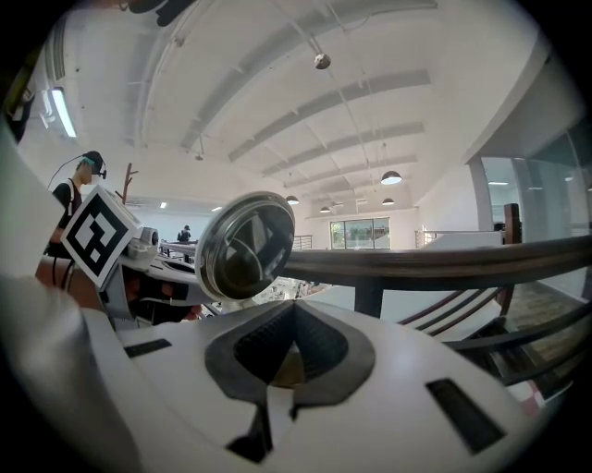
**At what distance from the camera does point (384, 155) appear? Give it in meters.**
About 3.875 meters

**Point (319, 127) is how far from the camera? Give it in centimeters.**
About 308.3 centimeters

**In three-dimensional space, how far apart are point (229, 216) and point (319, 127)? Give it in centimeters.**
About 409.2 centimeters

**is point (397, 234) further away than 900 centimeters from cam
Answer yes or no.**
No

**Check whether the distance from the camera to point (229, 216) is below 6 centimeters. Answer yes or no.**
No

